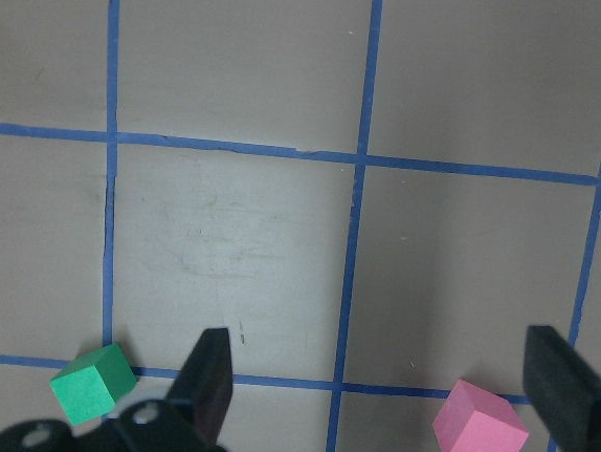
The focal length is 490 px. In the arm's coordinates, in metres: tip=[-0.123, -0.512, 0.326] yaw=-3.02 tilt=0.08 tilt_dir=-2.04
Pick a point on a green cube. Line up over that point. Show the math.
Green cube: pixel (87, 388)
Going straight down, the gripper lands at: (346, 212)
Error right in the picture: about -0.242 m
Error up in the picture: about -0.153 m
Picture right, in the arm's axes = (cos(yaw), sin(yaw)) = (cos(-3.02), sin(-3.02)) = (-0.993, -0.121)
Picture up, in the arm's axes = (-sin(yaw), cos(yaw)) = (0.121, -0.993)
Move = error right * picture right + error up * picture up = -0.242 * (-0.993, -0.121) + (-0.153) * (0.121, -0.993) = (0.222, 0.181) m
Goal = tip + move = (-0.123, -0.512) + (0.222, 0.181) = (0.099, -0.331) m
Distance to move = sqrt(0.222^2 + 0.181^2) = 0.286 m
Lined up before moving (within 0.02 m)? 0.286 >= 0.02, so no
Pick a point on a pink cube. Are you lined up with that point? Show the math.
Pink cube: pixel (481, 431)
Going straight down, the gripper lands at: (346, 212)
Error right in the picture: about 0.122 m
Error up in the picture: about -0.204 m
Picture right, in the arm's axes = (cos(yaw), sin(yaw)) = (cos(-3.02), sin(-3.02)) = (-0.993, -0.121)
Picture up, in the arm's axes = (-sin(yaw), cos(yaw)) = (0.121, -0.993)
Move = error right * picture right + error up * picture up = 0.122 * (-0.993, -0.121) + (-0.204) * (0.121, -0.993) = (-0.146, 0.188) m
Goal = tip + move = (-0.123, -0.512) + (-0.146, 0.188) = (-0.269, -0.324) m
Distance to move = sqrt((-0.146)^2 + 0.188^2) = 0.238 m
Lined up (within 0.02 m)? 0.238 >= 0.02, so no
